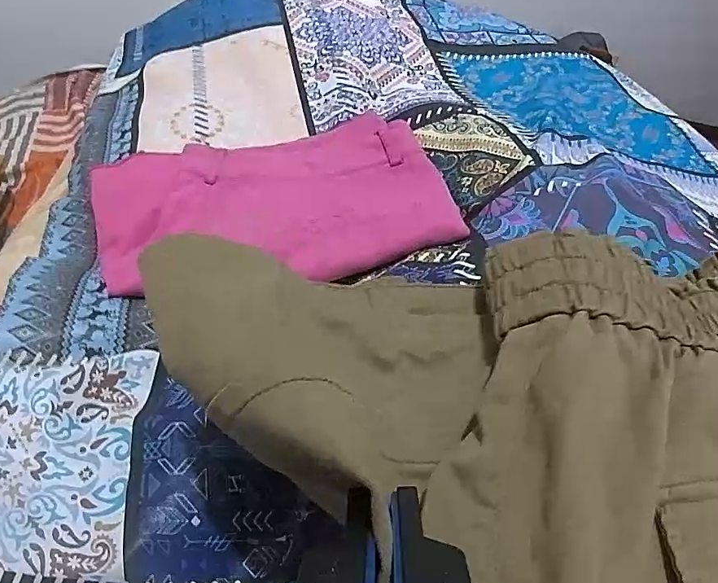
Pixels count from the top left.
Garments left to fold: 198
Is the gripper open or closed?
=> Nearly closed, pinching fabric.
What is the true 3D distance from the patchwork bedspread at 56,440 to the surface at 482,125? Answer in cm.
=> approximately 39.3 cm
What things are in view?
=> A folded pink garment, an olive-brown garment with an elastic waistband, a patterned patchwork cover and dark gripper jaws.
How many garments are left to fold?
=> There are 198 garments left to fold.
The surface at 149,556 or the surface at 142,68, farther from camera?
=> the surface at 142,68
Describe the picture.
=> A gripper holds the edge of an olive-brown garment over a colourful patchwork cover, with a folded pink garment lying just beyond it.
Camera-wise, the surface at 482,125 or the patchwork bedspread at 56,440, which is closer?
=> the patchwork bedspread at 56,440
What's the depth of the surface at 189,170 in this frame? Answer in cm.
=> approximately 40.1 cm
